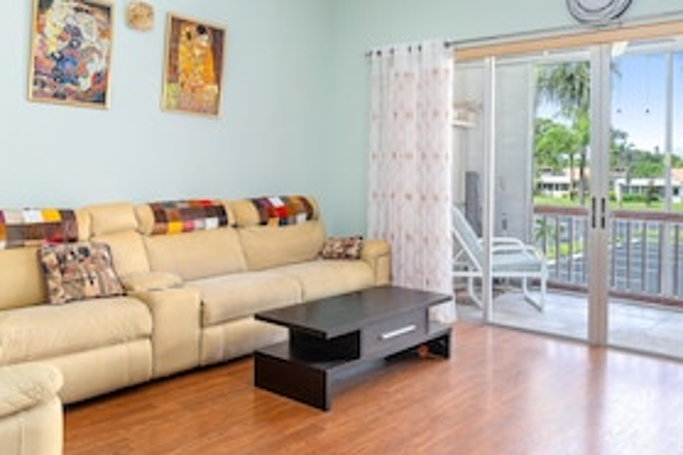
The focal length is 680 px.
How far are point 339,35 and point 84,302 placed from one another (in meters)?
3.08

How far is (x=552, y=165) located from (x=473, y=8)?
1.26m

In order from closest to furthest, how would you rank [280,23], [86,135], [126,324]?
[126,324] → [86,135] → [280,23]

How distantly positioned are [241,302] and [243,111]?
1665 millimetres

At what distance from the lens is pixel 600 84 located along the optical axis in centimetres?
414

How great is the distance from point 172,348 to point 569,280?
296 centimetres

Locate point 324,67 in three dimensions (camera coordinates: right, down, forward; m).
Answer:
(-0.13, -1.38, 5.68)

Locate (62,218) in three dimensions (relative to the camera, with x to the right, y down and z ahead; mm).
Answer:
(-1563, -70, 4016)

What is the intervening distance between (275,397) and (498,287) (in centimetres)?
218

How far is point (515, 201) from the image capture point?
15.9 ft

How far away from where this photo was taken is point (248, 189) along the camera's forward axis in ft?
17.2

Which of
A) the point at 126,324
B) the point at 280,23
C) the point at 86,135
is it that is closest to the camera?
the point at 126,324

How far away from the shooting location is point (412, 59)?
16.2 ft

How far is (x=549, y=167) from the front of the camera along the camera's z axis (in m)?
4.57

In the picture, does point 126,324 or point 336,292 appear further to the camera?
point 336,292

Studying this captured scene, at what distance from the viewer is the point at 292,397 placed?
3529 millimetres

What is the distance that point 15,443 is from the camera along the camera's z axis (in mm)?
2098

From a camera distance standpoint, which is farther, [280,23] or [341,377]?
[280,23]

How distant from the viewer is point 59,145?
4192mm

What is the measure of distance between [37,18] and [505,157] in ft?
10.3

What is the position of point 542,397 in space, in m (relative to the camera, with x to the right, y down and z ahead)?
(1.04, 0.86, 3.47)

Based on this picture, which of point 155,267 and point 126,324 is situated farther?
point 155,267

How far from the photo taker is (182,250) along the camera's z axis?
4.51m
